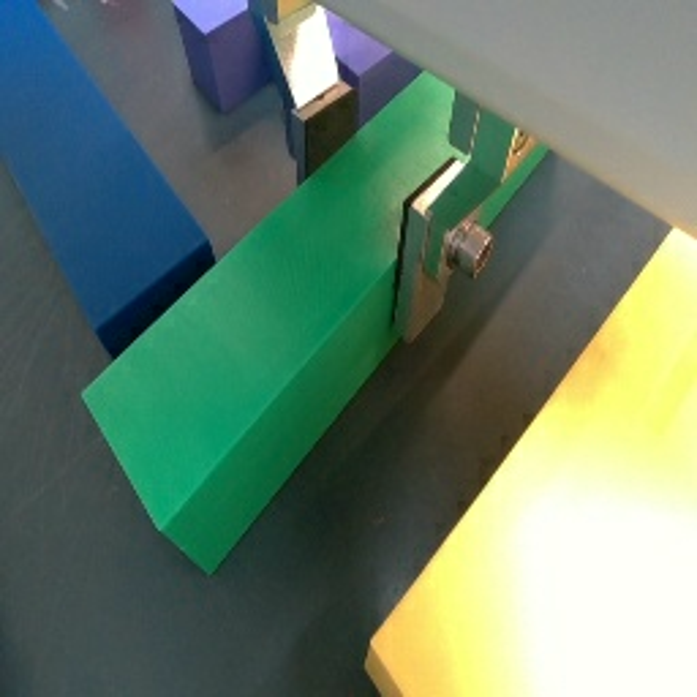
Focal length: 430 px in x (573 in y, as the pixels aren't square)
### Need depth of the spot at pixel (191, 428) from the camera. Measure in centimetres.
Roughly 9.8 cm

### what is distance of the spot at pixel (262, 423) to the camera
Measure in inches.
Roughly 4.0 in

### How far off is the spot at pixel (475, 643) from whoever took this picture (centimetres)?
Roughly 6.6 cm

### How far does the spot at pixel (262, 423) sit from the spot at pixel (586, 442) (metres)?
Roughly 0.068 m

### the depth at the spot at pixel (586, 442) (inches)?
Roughly 3.1 in

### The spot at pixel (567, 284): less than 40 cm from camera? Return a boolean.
True

